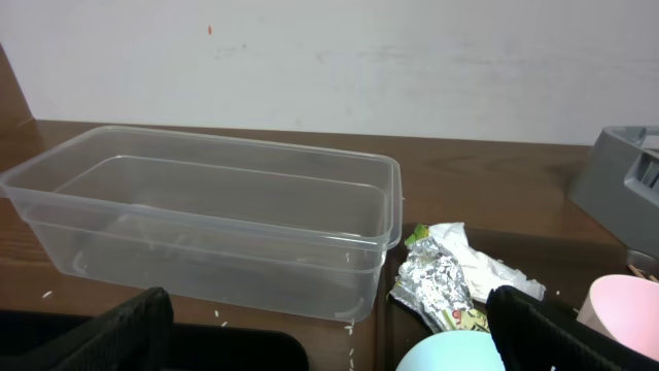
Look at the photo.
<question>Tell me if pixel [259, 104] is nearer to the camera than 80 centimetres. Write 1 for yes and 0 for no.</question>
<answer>1</answer>
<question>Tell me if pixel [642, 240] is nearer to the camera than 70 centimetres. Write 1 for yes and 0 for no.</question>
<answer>1</answer>
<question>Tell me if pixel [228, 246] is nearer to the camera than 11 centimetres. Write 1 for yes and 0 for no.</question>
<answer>0</answer>
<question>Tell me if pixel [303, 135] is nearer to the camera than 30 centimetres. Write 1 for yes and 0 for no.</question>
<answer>0</answer>
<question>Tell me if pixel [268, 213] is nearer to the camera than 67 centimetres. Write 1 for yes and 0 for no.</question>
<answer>1</answer>
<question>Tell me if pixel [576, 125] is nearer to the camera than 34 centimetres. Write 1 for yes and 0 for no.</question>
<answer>0</answer>
